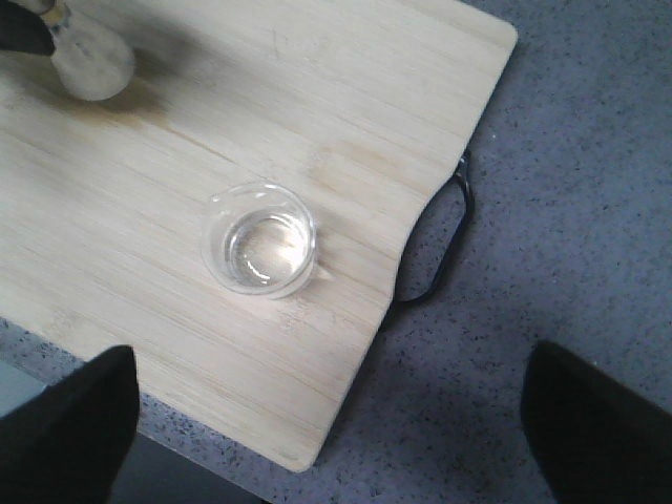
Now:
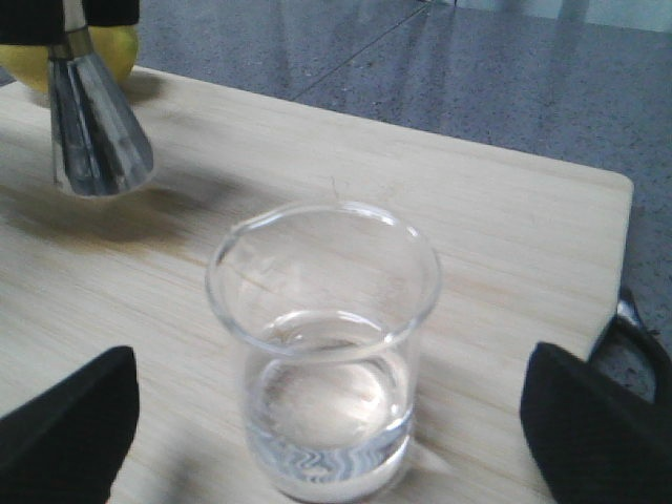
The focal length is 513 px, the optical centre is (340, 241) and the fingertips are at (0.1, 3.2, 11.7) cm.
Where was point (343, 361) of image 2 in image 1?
[279, 225]
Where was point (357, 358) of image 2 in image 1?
[288, 220]
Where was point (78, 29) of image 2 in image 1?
[46, 11]
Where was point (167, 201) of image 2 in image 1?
[141, 63]
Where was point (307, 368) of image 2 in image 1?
[260, 229]
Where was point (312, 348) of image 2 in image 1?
[261, 219]
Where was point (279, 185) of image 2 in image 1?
[230, 41]
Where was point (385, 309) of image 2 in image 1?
[312, 175]
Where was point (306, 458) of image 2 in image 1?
[261, 279]
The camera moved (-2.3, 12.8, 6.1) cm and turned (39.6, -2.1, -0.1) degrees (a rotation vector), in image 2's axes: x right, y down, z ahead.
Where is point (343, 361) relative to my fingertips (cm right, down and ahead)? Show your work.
Same point in image 1: (279, 225)
Lens distortion: small
Corrected for the turn = (279, 225) rotated by (-39.6, 2.1, 0.1) degrees = (285, 638)
Shift in y = 638 − 361 = 277 px
Pixels from centre = 638 − 241 = 397 px
Depth = (focal length × move down − pixels from centre × move ahead) ÷ shift = (513 × 12.8 − 397 × 6.1) ÷ 277 = (6566.4 − 2421.7) ÷ 277 = 4144.7 ÷ 277 = 15.0 cm
Right of the camera = (x − centre x) × depth ÷ focal length = (343 − 340) × 15.0 ÷ 513 = 0.1 cm
Down from the camera = (y − centre y) × depth ÷ focal length = (361 − 241) × 15.0 ÷ 513 = 3.5 cm
Offset = (right, down, depth) − fingertips = (0.1, 3.5, 15.0) − (0.1, 3.2, 11.7) = (0.0, 0.3, 3.3) cm
Between the fingers? no
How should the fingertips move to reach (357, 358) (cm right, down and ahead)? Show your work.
Same point in image 1: (288, 220)
Lens distortion: small
Corrected for the turn = (288, 220) rotated by (-39.6, 2.1, 0.1) degrees = (297, 630)
Shift in y = 630 − 358 = 272 px
Pixels from centre = 630 − 241 = 389 px
Depth = (focal length × move down − pixels from centre × move ahead) ÷ shift = (513 × 12.8 − 389 × 6.1) ÷ 272 = (6566.4 − 2372.9) ÷ 272 = 4193.5 ÷ 272 = 15.4 cm
Right of the camera = (x − centre x) × depth ÷ focal length = (357 − 340) × 15.4 ÷ 513 = 0.5 cm
Down from the camera = (y − centre y) × depth ÷ focal length = (358 − 241) × 15.4 ÷ 513 = 3.5 cm
Offset = (right, down, depth) − fingertips = (0.5, 3.5, 15.4) − (0.1, 3.2, 11.7) = (0.4, 0.3, 3.7) cm
Between the fingers? no
